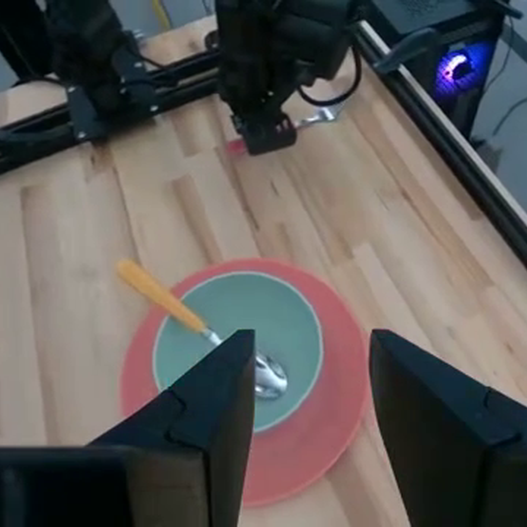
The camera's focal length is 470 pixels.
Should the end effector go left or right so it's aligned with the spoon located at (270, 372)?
left
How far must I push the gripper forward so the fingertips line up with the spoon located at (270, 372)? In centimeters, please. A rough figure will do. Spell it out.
twenty-nine centimetres
